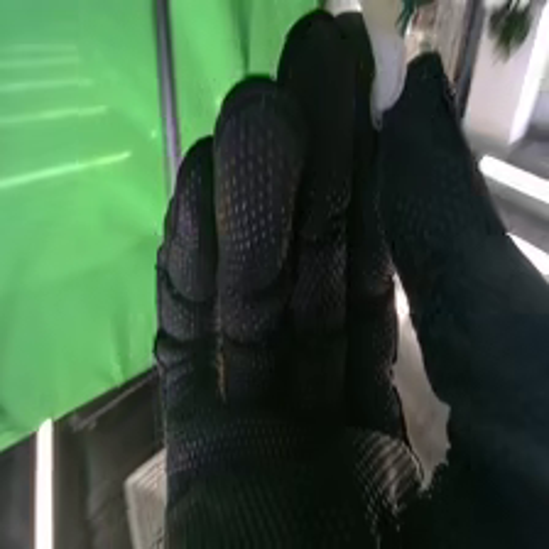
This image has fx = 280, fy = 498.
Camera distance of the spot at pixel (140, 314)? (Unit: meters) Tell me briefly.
Depth: 1.199 m.

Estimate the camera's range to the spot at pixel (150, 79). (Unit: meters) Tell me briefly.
Maybe 1.038 m.

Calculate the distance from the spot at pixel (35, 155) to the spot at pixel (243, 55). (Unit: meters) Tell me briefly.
About 0.765 m apart.

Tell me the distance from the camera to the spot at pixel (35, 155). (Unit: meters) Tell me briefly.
Around 0.889 m.

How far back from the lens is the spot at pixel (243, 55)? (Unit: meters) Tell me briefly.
Approximately 1.173 m.

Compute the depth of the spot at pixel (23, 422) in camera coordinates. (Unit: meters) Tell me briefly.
Around 1.002 m.

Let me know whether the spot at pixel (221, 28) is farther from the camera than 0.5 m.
yes

